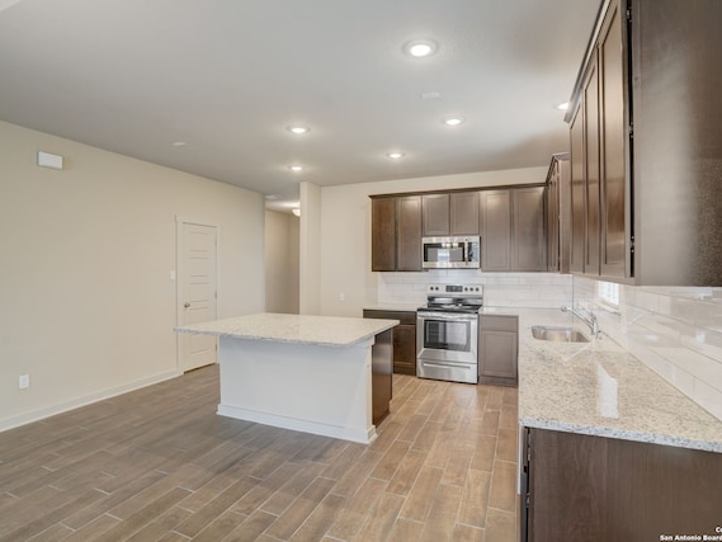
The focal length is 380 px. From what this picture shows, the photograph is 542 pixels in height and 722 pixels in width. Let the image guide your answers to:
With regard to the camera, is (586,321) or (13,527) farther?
(586,321)

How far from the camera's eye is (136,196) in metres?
4.46

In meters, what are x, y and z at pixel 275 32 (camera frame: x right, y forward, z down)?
(-0.46, 2.04, -1.28)

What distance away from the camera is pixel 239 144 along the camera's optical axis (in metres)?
3.87

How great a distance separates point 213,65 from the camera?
2370 millimetres

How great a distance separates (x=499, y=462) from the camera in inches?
109

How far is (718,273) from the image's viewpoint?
3.73 feet

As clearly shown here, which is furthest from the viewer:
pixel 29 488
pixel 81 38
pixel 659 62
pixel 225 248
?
pixel 225 248

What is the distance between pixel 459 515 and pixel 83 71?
3588 mm

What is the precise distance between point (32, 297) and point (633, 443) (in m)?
4.57

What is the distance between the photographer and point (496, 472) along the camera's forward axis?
2.62 m

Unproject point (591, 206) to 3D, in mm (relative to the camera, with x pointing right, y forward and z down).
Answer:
(1054, 1725, -295)

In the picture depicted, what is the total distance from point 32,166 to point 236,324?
2.40 metres

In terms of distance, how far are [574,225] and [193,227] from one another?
465 cm

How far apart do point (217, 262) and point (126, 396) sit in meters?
2.11

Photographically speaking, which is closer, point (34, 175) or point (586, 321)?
point (586, 321)

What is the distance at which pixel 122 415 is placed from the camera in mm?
3658

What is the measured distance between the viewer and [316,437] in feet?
10.5

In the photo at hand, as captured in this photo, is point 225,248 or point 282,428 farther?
point 225,248

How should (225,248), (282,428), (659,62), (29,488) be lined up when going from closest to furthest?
(659,62)
(29,488)
(282,428)
(225,248)

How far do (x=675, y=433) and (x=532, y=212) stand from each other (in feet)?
12.2

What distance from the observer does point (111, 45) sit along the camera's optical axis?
7.08 ft

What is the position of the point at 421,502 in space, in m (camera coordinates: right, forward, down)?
(0.37, 2.30, 1.40)
